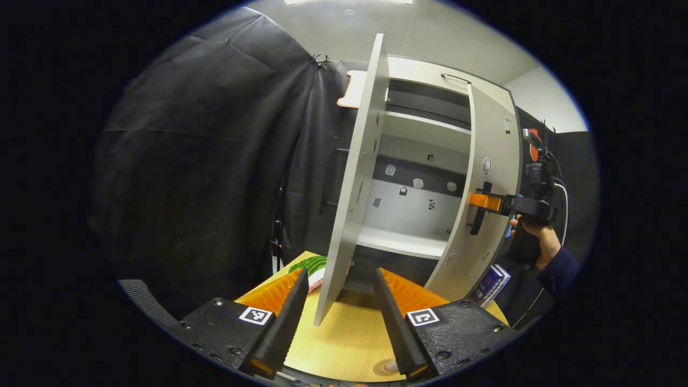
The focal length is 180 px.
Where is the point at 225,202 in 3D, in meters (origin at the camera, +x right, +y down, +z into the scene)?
(-0.400, 0.022, 0.483)

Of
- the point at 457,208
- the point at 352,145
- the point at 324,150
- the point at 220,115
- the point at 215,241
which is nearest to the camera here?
the point at 352,145

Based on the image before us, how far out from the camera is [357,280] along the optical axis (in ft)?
1.671

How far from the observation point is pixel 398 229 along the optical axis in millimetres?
743

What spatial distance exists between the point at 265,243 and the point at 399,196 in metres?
0.697

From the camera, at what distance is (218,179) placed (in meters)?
0.436

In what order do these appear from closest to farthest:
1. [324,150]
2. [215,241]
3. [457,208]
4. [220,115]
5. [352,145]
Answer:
[352,145], [220,115], [215,241], [457,208], [324,150]

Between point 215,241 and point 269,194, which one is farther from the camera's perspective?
point 269,194

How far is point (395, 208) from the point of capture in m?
0.738

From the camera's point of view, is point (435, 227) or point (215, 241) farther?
point (435, 227)

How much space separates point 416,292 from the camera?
9.5 centimetres

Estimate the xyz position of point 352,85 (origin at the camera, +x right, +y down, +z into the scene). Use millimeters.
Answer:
(44, -653, 713)

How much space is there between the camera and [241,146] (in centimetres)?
48.3

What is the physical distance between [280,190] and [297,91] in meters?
0.558

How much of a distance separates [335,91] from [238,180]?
68.9cm

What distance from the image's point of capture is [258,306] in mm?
72

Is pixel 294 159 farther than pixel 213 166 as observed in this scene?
Yes

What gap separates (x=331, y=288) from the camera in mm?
286

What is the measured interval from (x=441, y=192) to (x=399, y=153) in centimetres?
27.0

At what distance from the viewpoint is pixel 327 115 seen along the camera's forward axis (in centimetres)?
76.7

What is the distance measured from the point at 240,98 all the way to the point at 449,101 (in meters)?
0.748

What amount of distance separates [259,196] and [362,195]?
48.1 cm

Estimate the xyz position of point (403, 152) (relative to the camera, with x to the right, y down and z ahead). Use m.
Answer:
(0.262, -0.218, 0.703)
